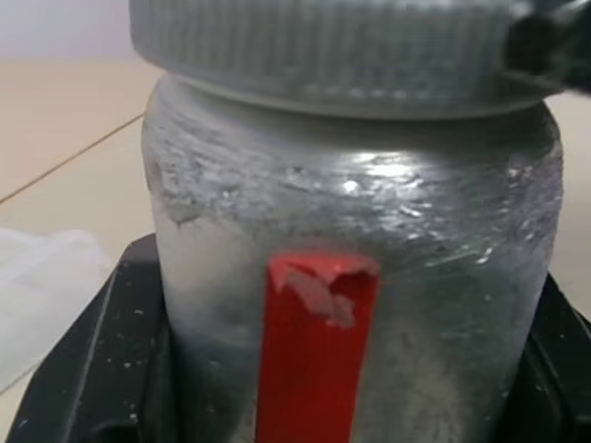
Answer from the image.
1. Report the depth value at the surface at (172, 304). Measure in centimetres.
6.6 centimetres.
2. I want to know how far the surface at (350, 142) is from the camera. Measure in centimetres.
5.4 centimetres.
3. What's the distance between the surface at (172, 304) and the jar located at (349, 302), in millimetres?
21 millimetres.
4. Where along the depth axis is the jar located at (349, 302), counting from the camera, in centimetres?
5.5 centimetres.
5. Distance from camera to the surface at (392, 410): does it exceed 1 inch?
Yes.
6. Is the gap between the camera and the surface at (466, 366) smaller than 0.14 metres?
Yes.
